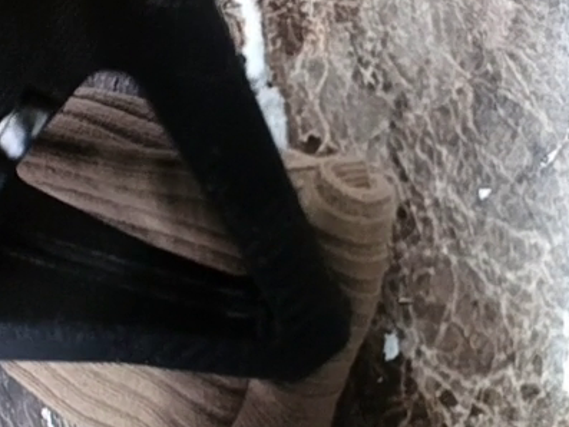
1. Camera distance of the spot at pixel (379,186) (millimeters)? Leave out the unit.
88
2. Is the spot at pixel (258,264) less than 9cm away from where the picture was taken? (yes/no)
Yes.
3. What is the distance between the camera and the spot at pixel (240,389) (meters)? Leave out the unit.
0.102
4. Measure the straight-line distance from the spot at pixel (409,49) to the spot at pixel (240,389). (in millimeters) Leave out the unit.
79
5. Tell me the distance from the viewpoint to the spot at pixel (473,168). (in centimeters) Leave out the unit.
8.6
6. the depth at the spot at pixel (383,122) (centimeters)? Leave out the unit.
9.2
